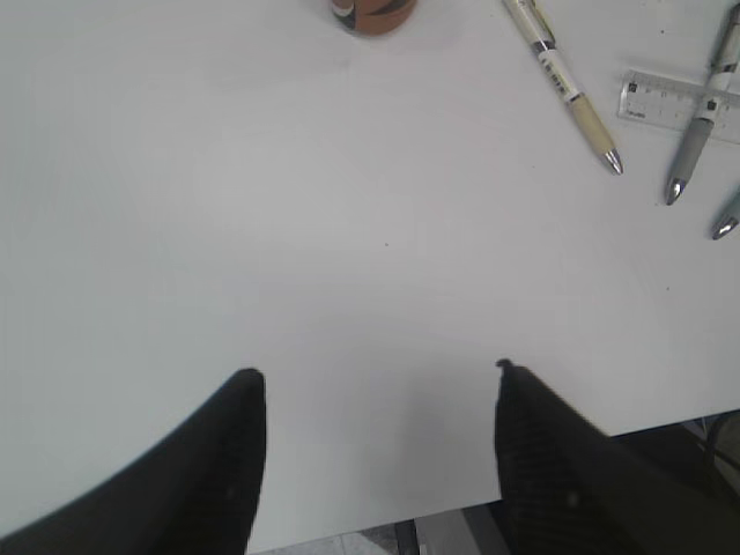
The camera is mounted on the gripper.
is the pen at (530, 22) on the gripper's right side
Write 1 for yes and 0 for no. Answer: 1
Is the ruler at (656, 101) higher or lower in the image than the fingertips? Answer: The ruler at (656, 101) is higher in the image.
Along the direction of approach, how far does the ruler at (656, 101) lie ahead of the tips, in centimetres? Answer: Looks like 26.8 cm.
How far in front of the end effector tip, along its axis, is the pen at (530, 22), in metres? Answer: Roughly 0.275 m ahead of the tips.
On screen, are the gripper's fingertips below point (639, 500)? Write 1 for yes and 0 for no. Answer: 0.
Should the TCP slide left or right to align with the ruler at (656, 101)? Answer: Right, no doubt.
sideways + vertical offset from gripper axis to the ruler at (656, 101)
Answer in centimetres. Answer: Move 17.3 cm to the right and 3.6 cm up.
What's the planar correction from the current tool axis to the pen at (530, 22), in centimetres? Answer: To center the pen at (530, 22) on the tool axis, the gripper moves 9.2 cm to the right and 8.2 cm up.
